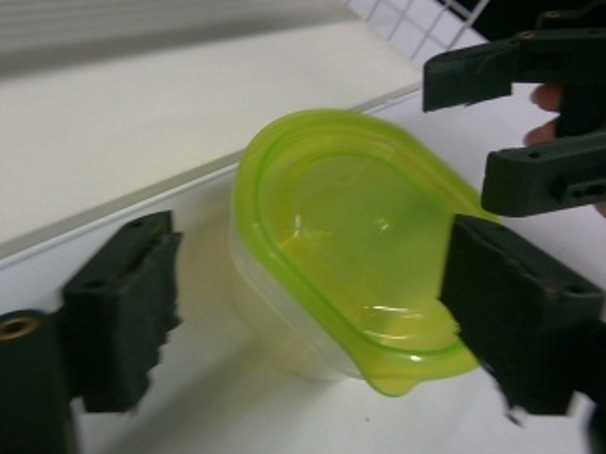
Prompt: what depth is the spot at pixel (529, 70) at
[cm]
Response: 18.4

Prompt: Find the distance between the tub at (345, 226) and the camera. [cm]
Response: 15.0

